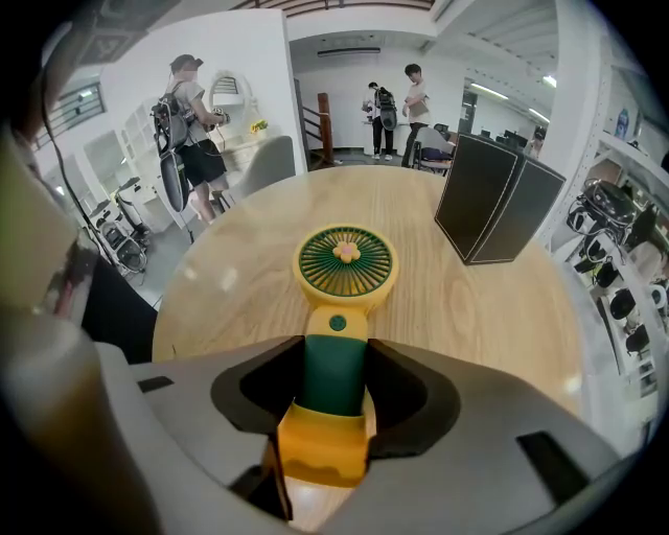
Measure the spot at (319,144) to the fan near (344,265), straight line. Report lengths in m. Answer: Estimated: 4.674 m.
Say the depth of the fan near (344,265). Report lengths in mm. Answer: The fan near (344,265) sits about 107 mm away.
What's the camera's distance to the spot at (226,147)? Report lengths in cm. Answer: I'd say 114.4 cm.
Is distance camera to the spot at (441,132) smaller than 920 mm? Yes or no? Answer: no
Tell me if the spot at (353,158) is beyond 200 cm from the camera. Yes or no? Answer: yes
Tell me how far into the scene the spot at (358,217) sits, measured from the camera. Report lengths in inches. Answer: The spot at (358,217) sits about 8.5 in away.
